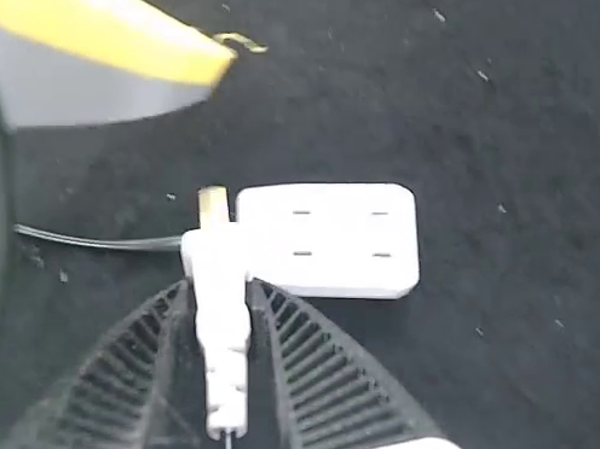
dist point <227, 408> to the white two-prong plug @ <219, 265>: 2.9 centimeters
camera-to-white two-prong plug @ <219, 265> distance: 11.7 centimeters
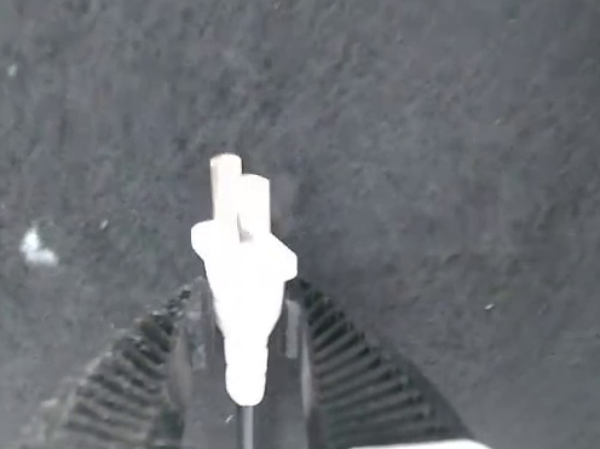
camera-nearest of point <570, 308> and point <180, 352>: Point <180, 352>
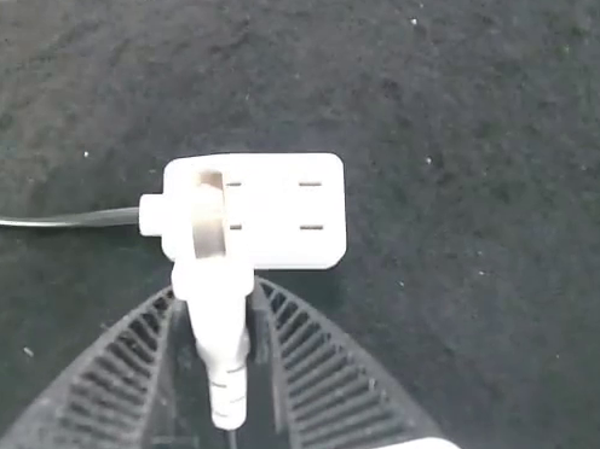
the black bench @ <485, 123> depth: 17.7 centimeters
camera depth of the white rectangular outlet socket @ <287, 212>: 14.4 centimeters
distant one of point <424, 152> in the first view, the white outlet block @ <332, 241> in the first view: Point <424, 152> in the first view
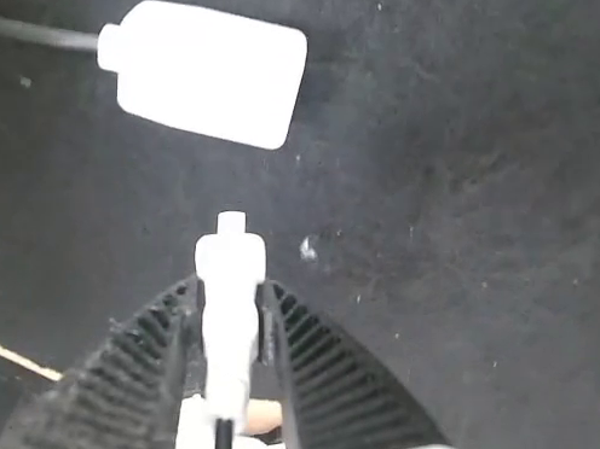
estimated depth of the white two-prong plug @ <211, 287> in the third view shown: 11.4 centimeters
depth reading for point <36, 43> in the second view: 9.9 centimeters
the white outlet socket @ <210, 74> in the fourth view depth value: 14.2 centimeters
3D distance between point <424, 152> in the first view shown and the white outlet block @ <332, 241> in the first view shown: 5.1 centimeters
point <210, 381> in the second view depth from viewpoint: 12.8 centimeters
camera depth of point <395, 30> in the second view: 10.5 centimeters
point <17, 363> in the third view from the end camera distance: 12.3 centimeters
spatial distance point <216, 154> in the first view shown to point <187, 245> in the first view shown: 6.2 centimeters
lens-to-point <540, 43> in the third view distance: 18.4 centimeters
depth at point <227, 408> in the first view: 10.7 centimeters
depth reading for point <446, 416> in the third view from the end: 8.8 centimeters
